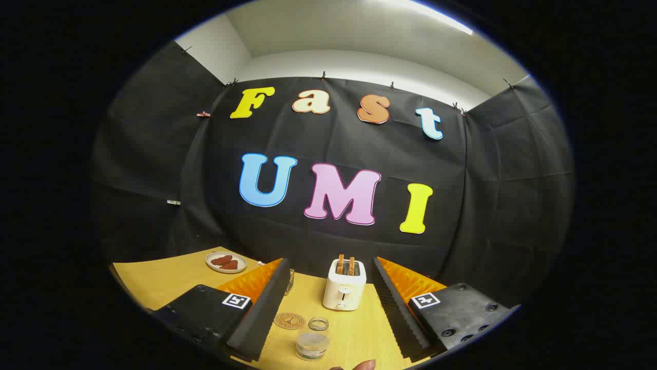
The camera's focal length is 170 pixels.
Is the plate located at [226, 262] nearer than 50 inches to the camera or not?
Yes.

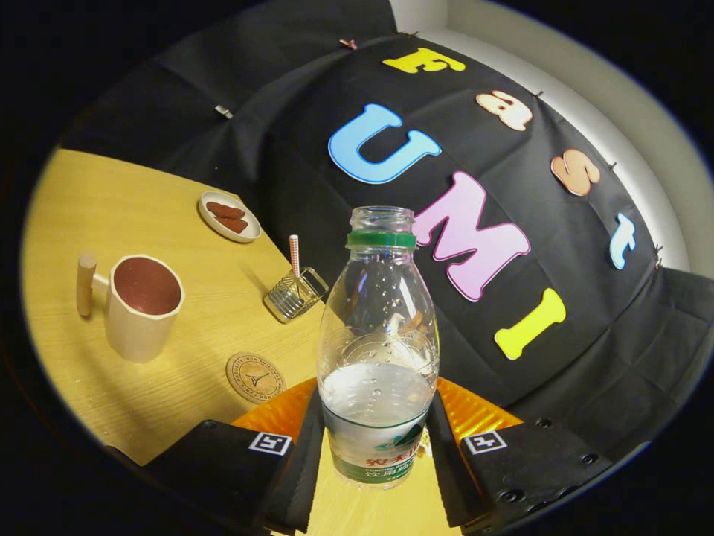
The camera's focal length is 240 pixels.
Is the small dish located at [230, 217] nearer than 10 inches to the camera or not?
No.

